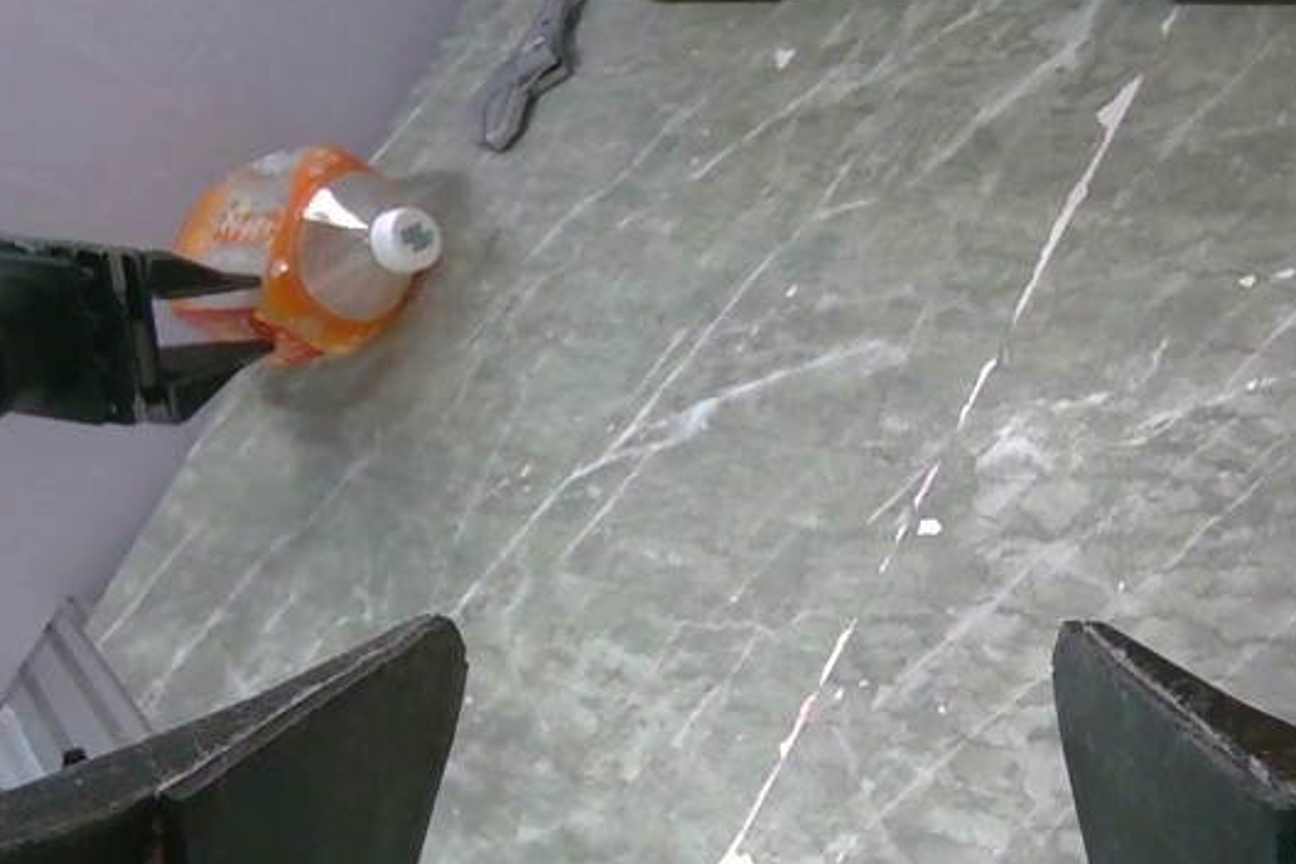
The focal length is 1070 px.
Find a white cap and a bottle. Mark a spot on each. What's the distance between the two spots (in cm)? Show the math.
White cap: pixel (401, 231), depth ≈ 55.5 cm
Bottle: pixel (308, 222), depth ≈ 54.3 cm
Offset in the image plane ≈ 4.4 cm
Depth offset = 55.5 - 54.3 = 1.2 cm
Straight-line distance = √(offset in the image plane² + depth offset²) = √(4.4² + 1.2²) = 4.6 cm
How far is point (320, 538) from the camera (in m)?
0.538
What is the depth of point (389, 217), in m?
0.550
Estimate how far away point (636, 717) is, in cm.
38.0
